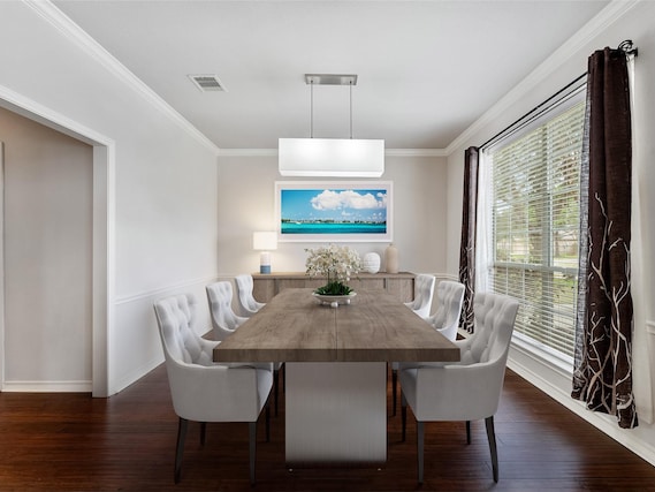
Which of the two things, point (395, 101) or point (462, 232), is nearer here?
point (395, 101)

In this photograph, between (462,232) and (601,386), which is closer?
(601,386)

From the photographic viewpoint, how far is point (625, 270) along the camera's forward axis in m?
2.16

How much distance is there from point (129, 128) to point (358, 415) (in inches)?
121

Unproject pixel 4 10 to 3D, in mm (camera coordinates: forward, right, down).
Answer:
(2129, -1797, -1305)

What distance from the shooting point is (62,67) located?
2.59 meters

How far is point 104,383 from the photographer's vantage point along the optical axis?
3129 mm

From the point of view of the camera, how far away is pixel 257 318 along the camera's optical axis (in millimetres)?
2401

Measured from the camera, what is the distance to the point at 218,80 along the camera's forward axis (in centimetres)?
335

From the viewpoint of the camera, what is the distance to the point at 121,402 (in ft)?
9.97

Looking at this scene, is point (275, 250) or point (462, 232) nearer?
point (462, 232)

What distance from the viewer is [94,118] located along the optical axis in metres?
2.93

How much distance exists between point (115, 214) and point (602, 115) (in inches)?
142

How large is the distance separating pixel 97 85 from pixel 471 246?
13.4 feet

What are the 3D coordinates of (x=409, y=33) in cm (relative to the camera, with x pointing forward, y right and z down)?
(262, 57, -146)

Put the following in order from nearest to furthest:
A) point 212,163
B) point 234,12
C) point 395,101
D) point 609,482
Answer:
point 609,482 < point 234,12 < point 395,101 < point 212,163

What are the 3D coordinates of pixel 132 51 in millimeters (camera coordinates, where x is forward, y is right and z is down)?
(2887, -1470, -1471)

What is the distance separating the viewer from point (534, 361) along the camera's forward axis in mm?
3437

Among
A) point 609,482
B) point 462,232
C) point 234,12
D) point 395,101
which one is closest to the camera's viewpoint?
point 609,482

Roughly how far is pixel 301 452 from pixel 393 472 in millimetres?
515

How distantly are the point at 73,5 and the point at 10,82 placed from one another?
0.62 meters

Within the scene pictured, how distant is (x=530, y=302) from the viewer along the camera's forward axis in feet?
11.9

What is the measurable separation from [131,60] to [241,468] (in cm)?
306
